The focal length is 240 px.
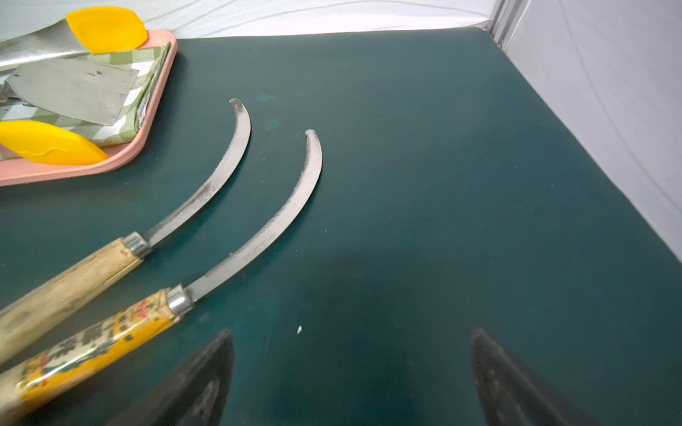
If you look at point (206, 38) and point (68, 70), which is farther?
point (206, 38)

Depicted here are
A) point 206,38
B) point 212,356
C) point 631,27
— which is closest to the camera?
point 212,356

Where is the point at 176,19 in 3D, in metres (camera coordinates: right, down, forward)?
(-0.241, -0.247, 0.335)

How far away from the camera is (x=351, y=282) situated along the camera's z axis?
0.17m

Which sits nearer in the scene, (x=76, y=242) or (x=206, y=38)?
(x=76, y=242)

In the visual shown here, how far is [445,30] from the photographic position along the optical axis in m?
0.37

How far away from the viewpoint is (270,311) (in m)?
0.16

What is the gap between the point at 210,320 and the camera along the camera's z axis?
153mm

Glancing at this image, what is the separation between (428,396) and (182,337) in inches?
5.96

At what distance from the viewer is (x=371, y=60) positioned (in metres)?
0.32

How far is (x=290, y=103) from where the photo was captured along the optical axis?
26.6cm

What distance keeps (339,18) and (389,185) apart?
0.938ft

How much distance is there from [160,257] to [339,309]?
13.4 centimetres

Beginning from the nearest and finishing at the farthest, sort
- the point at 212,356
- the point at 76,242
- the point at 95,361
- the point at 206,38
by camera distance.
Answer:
the point at 212,356, the point at 95,361, the point at 76,242, the point at 206,38

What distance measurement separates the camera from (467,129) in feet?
0.83

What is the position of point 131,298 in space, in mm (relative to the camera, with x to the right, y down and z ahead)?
(-143, 56, 158)

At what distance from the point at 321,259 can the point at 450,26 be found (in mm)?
410

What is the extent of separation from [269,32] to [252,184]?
273 mm

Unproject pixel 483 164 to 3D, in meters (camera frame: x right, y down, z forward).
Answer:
(0.130, -0.039, 0.231)

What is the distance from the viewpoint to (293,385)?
138 mm

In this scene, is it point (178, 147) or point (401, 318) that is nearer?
point (401, 318)

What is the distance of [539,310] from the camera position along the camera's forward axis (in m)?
0.16

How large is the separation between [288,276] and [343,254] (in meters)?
0.04
